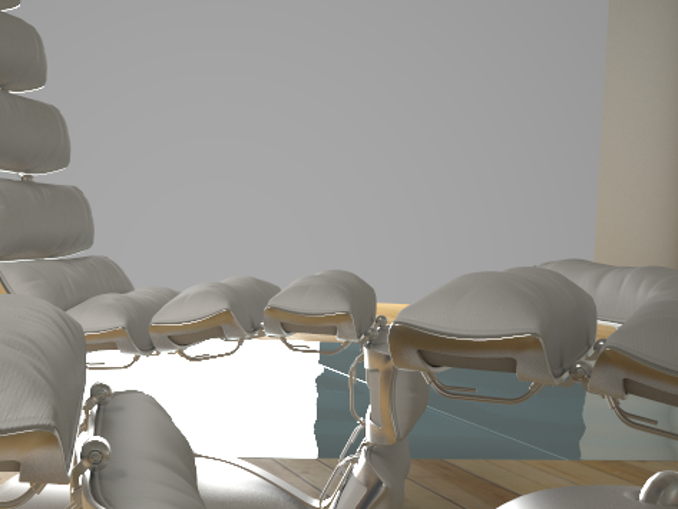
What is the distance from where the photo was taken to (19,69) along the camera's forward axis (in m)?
2.19

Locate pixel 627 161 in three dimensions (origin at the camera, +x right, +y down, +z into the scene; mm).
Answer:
(1893, -619, 8617)

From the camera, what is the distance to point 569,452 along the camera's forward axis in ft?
9.46

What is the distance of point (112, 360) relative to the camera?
4023 millimetres

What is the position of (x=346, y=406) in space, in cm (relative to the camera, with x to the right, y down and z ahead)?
(2, 40, 336)

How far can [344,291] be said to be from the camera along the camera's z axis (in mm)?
1834

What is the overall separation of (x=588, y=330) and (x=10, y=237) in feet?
2.91

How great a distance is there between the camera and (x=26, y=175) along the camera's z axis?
7.26 ft

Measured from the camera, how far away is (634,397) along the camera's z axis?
3.97m

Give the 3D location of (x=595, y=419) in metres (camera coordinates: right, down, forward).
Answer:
(0.67, 0.43, 3.44)

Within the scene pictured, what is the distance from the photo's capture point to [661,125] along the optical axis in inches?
342

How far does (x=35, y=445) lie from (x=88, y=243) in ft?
5.44

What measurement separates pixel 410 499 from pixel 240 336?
0.59 metres

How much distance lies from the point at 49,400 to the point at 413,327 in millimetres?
403

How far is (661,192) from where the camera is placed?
8.72 metres

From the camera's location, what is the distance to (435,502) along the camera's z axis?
7.39 ft

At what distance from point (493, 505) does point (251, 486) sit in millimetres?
478
